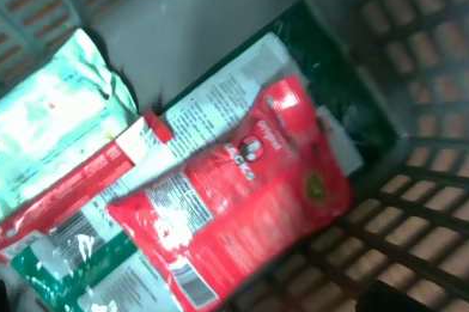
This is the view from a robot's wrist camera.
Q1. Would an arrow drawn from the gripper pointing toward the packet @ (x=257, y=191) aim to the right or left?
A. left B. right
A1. B

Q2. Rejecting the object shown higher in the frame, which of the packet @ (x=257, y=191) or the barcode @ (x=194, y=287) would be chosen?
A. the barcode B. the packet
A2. A

